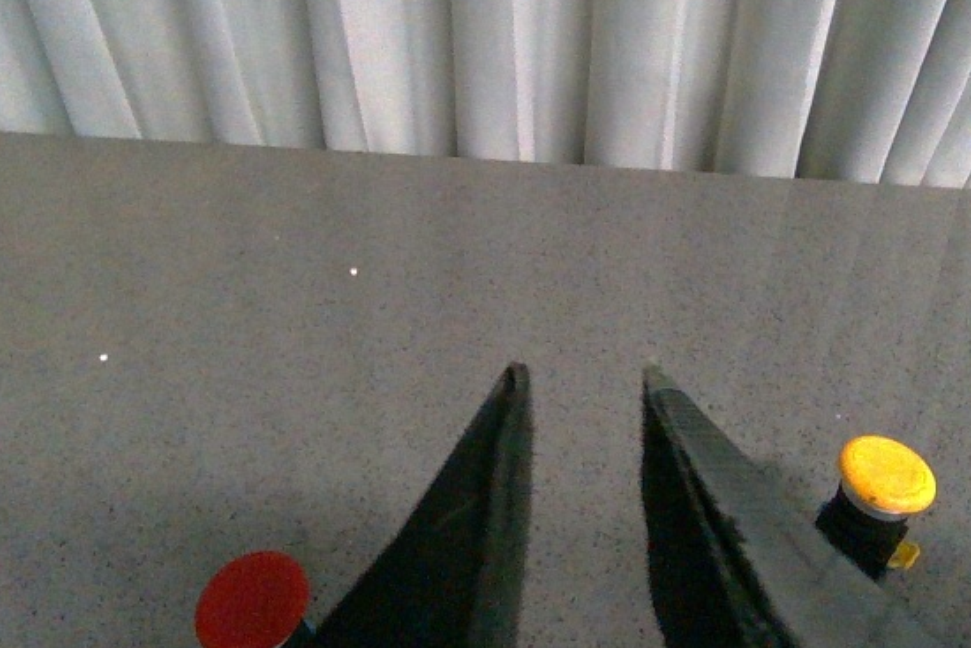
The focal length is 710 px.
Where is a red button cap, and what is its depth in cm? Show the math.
Position in the image: (249, 602)
Edges: (198, 601), (309, 601)
Size in the image = 309 - 198 = 111 px
True size ≈ 3.6 cm
Depth = focal length * true size / size in the image = 710 * 3.6 / 111 = 23.0 cm
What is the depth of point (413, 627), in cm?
5.7
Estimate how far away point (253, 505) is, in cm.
35.5
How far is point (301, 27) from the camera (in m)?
0.66
